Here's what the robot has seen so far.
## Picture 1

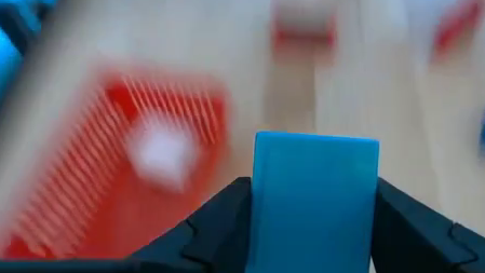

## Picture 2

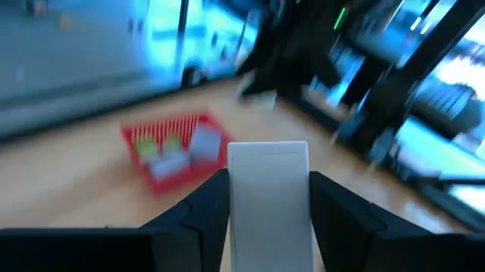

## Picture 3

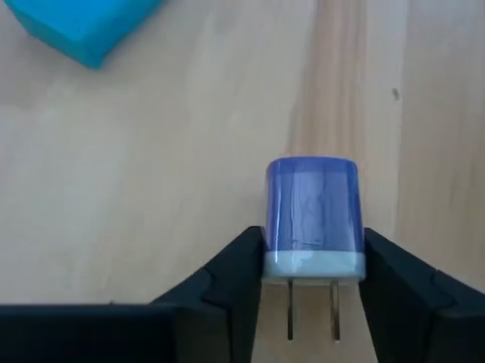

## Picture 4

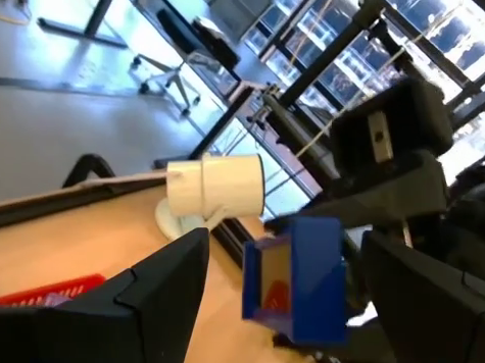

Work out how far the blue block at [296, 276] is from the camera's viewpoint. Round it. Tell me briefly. 9cm, roughly.
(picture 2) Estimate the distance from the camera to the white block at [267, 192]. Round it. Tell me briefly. Looks like 10cm.
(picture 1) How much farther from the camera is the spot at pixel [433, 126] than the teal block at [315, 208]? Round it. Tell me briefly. 19cm.
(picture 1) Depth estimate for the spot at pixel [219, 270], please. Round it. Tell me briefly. Roughly 7cm from the viewpoint.
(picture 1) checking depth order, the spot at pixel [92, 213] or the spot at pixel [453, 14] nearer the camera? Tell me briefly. The spot at pixel [92, 213] is closer to the camera.
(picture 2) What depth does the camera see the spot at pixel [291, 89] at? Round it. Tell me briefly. Estimated at 27cm.
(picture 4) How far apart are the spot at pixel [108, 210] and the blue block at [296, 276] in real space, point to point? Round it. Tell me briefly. Estimated: 47cm.
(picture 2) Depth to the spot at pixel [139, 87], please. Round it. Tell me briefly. It's about 194cm away.
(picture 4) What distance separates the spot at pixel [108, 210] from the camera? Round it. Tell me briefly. Maybe 51cm.
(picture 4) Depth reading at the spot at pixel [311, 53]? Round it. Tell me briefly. About 320cm from the camera.
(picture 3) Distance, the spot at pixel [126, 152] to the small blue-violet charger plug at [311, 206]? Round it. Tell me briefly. About 7cm, straight-line.
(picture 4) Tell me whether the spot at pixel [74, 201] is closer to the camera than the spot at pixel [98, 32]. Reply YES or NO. YES.
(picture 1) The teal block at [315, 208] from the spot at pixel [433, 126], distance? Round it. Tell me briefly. My estimate is 24cm.
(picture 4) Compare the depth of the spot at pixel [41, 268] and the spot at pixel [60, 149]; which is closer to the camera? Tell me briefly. The spot at pixel [41, 268] is the nearer one.
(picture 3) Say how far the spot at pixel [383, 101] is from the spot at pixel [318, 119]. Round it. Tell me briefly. I'd say 3cm.
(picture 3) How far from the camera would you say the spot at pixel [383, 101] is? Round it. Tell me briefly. The camera is 14cm from the spot at pixel [383, 101].
